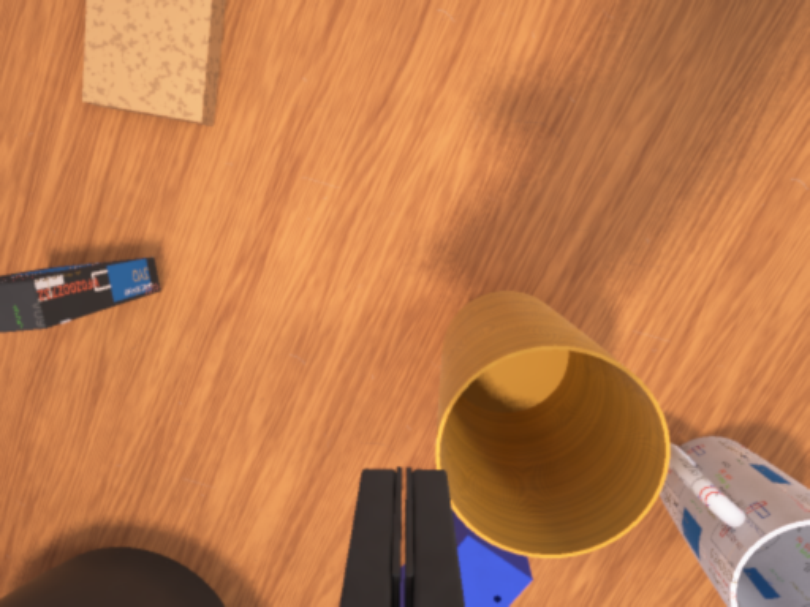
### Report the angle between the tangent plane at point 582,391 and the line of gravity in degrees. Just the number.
2

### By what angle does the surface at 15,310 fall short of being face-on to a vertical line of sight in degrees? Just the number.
0

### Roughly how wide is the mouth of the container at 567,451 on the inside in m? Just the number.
0.083

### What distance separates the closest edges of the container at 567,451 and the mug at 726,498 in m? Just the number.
0.054

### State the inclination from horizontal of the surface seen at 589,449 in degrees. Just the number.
89

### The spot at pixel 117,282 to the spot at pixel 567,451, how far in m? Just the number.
0.261

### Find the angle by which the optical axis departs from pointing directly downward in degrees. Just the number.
12

